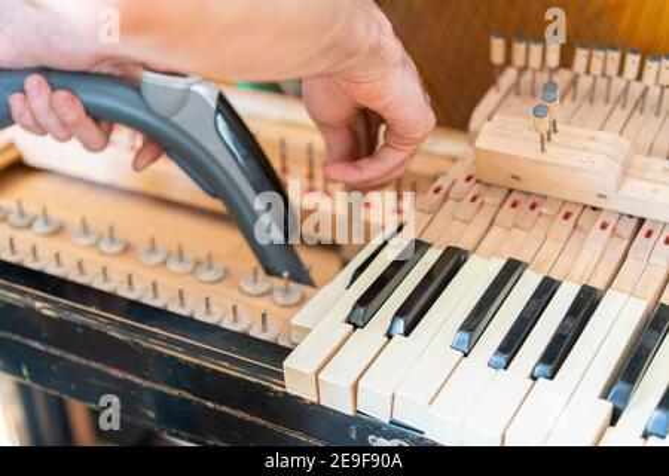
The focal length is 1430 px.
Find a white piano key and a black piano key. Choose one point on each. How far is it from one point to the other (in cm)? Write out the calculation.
White piano key: at (476, 369), depth ≈ 92.8 cm
Black piano key: at (488, 305), depth ≈ 96.9 cm
Difference across the image ≈ 4.1 cm
Depth difference = 96.9 - 92.8 = 4.1 cm
Straight-line distance = √(difference across the image² + depth difference²) = √(4.1² + 4.1²) = 5.8 cm
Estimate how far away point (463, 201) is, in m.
1.067
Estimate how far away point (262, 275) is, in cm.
110.6
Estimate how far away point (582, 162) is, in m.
1.019
